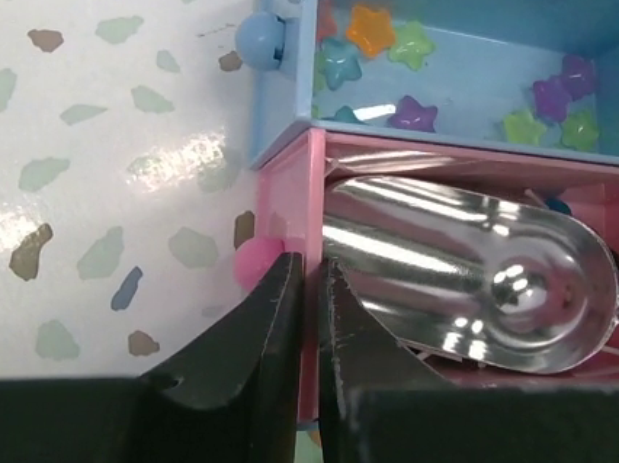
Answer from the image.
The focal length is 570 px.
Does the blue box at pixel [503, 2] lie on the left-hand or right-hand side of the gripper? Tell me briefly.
Right, I think.
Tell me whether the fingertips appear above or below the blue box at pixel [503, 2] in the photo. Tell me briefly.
In the photo, the fingertips are below the blue box at pixel [503, 2].
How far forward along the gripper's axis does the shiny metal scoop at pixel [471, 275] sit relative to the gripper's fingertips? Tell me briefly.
Roughly 0.023 m ahead of the tips.
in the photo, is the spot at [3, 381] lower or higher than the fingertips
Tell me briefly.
In the photo, the spot at [3, 381] appears lower than the fingertips.
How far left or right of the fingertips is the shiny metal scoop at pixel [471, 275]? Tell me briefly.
Maybe 0.052 m right.
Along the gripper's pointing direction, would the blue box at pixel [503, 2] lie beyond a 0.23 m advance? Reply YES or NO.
NO
